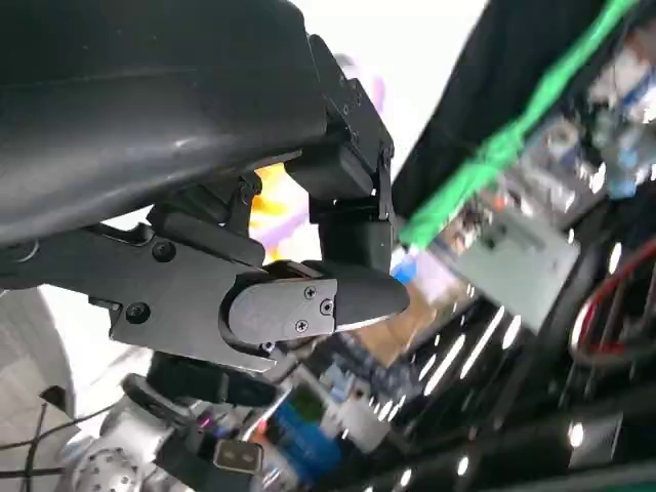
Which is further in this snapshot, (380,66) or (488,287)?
(488,287)

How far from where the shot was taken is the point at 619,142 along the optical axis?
1043 millimetres

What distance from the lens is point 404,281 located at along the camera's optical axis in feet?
4.493

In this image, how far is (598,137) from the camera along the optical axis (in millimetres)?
1085

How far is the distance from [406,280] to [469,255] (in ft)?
0.742

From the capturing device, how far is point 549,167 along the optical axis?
4.448m

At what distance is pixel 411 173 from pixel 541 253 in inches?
25.18

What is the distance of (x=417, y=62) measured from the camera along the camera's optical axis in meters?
0.440

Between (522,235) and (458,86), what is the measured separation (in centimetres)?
74.9

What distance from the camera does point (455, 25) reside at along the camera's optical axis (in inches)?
17.62

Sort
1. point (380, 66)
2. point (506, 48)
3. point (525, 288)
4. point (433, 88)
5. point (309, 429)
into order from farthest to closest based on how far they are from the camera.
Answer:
point (309, 429) > point (525, 288) > point (506, 48) > point (433, 88) > point (380, 66)

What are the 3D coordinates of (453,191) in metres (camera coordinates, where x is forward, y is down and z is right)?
(0.936, -0.131, 0.278)

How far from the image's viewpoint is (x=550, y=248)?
133.1cm

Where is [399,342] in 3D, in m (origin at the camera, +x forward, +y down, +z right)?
(1.296, 0.307, 0.210)

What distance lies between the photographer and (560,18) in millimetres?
648

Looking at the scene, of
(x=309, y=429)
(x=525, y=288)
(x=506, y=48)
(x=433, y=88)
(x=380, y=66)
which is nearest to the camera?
(x=380, y=66)

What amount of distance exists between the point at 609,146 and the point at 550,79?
0.509 meters

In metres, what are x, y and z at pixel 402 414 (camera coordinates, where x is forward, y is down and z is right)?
(3.668, 1.528, 0.626)

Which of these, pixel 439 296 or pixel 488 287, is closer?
pixel 488 287

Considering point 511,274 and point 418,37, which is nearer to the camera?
point 418,37

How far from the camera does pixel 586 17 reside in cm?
63.5

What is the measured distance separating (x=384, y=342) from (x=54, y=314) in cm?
114.7

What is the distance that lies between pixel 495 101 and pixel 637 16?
1.163 ft
